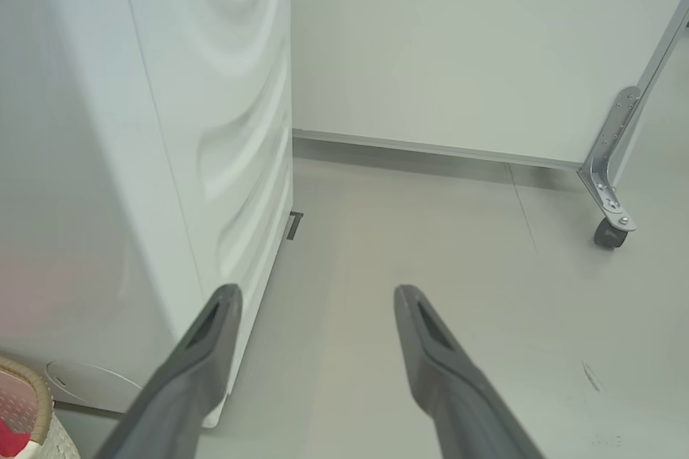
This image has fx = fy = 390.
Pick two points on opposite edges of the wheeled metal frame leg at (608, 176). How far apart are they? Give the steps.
Physical span ≈ 24.5 cm
Endpoints: (606, 246), (610, 110)
Span in the image = √((610 − 606)² + (246 − 110)²) = 136 px
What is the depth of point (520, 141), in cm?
73.5
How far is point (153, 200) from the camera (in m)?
0.234
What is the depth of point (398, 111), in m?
0.744
